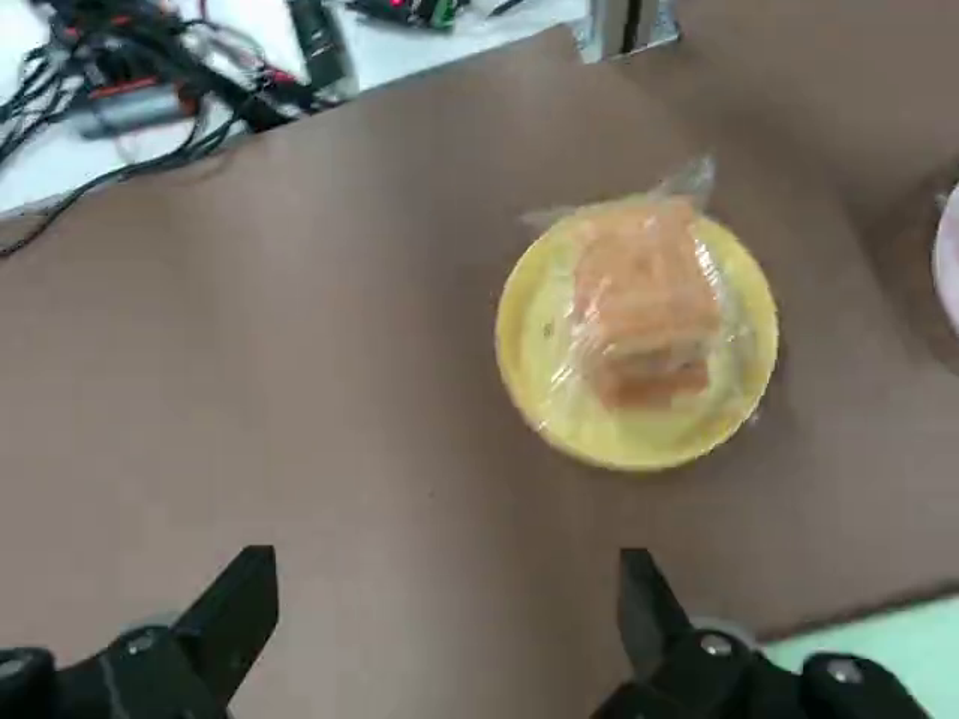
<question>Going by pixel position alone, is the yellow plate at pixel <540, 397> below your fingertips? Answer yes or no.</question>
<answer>No</answer>
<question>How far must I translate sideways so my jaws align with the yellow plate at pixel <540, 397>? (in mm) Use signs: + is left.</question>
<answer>-44</answer>
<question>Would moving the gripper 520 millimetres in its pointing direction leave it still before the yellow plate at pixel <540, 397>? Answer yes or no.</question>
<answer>No</answer>
